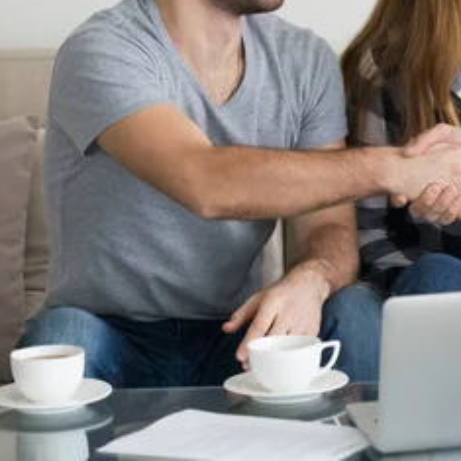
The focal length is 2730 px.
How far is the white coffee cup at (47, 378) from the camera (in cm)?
317.0
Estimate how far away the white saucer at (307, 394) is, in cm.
324.3
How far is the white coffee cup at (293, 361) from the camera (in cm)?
321.2
